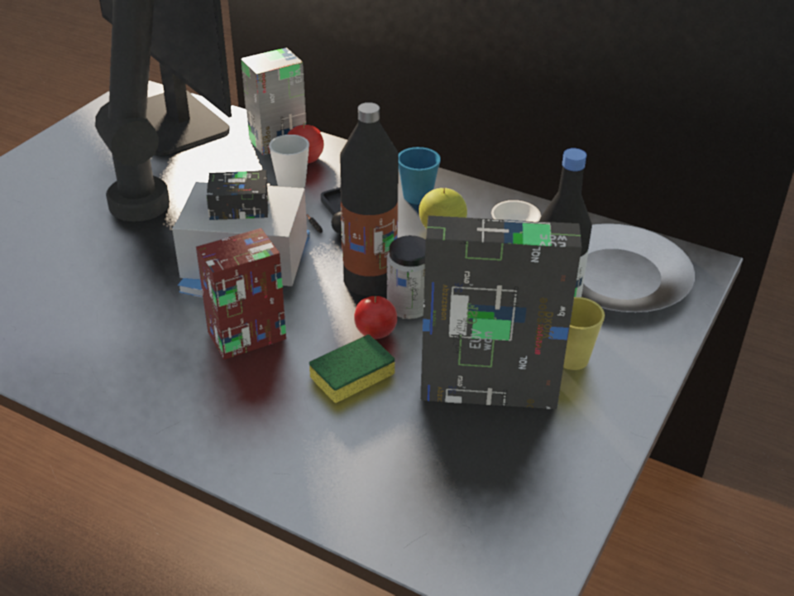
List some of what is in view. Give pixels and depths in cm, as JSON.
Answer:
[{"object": "sponge", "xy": [351, 367], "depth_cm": 144.9}]

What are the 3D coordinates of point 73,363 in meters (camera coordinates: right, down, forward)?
(-0.475, 0.096, 1.495)

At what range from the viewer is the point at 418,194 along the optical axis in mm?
1812

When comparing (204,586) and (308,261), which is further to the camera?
(204,586)

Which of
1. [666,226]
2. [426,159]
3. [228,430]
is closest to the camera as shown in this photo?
[228,430]

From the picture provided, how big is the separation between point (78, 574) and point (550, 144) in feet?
4.65

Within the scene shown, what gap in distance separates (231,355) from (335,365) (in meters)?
0.17

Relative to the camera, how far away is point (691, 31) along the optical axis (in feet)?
6.28

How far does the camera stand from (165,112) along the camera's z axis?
81.02 inches

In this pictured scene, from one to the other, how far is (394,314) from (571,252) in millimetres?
350

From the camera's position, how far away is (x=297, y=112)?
193.8 centimetres

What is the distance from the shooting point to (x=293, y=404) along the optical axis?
1434 millimetres

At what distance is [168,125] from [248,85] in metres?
0.22

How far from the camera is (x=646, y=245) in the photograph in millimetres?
1719

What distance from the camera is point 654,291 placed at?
1633 millimetres

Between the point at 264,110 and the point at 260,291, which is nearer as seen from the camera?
the point at 260,291

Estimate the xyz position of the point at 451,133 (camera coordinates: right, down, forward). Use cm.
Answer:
(12.3, -37.4, 232.2)

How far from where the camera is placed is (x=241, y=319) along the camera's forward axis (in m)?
1.47
